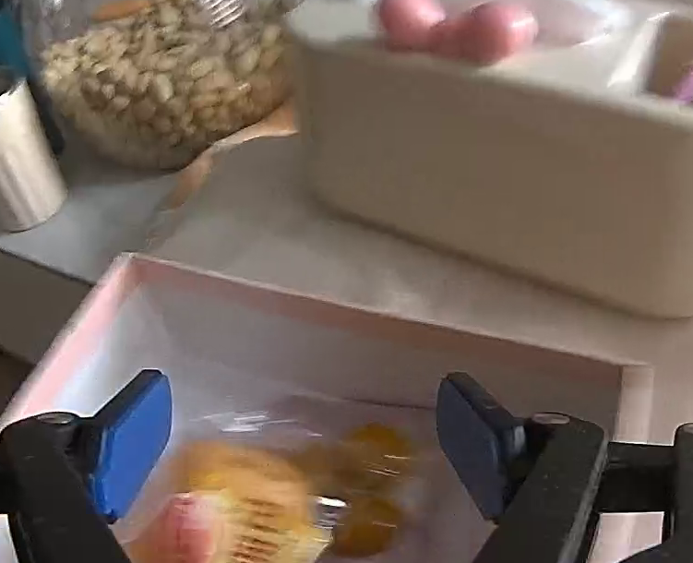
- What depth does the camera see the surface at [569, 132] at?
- about 245 millimeters
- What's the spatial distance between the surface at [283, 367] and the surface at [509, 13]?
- about 162 millimeters
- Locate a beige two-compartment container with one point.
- [533, 153]
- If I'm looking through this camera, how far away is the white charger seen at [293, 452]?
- no white charger in view
